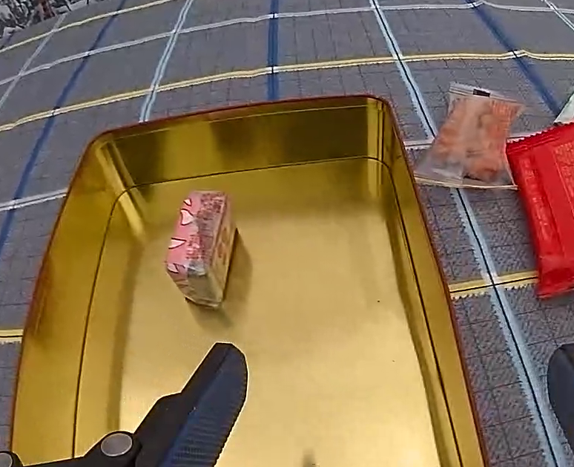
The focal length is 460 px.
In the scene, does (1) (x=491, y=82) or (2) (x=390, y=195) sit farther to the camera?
(1) (x=491, y=82)

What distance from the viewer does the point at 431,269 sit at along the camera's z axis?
0.175 m

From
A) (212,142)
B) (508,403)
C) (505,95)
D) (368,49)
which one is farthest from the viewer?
(368,49)

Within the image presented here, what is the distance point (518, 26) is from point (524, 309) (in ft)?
1.059

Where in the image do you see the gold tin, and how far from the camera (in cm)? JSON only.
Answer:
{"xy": [327, 317], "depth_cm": 21.6}

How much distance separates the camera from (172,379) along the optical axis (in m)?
0.208

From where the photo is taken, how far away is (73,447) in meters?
0.191

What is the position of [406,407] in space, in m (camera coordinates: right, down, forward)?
(0.049, 0.076, 0.183)

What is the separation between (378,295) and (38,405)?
0.571 ft

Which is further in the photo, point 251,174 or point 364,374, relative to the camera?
point 251,174

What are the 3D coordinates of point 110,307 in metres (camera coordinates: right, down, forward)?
(-0.099, 0.039, 0.238)

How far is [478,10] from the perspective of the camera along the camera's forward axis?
40.4 cm

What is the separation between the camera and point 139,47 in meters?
0.431

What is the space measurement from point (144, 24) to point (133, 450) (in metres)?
0.498

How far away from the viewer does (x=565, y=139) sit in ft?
0.765

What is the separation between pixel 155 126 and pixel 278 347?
14.3cm

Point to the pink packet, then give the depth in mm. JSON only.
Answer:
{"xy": [202, 247], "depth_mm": 214}

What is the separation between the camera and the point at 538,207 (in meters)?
0.221

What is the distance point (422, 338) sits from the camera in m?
0.201
